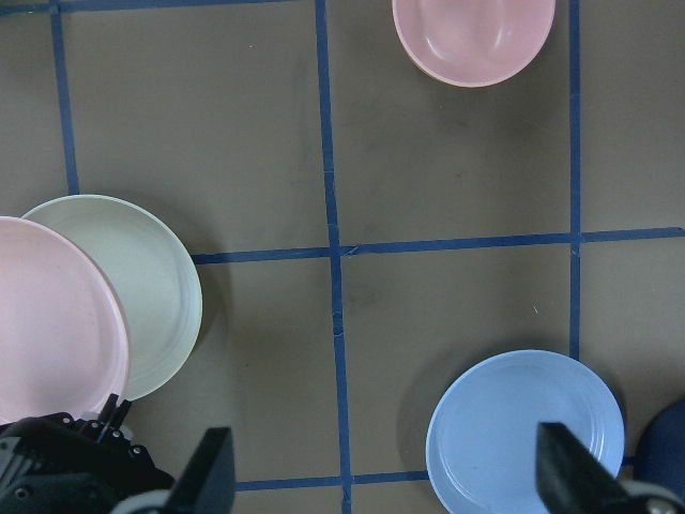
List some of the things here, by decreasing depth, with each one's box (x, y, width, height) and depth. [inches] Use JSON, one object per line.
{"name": "light blue plate", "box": [426, 350, 199, 164], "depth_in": 20.1}
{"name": "dark blue object", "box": [634, 400, 51, 100], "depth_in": 19.2}
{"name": "white plate", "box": [24, 195, 178, 204], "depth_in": 18.9}
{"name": "pink bowl", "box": [393, 0, 161, 87], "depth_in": 18.2}

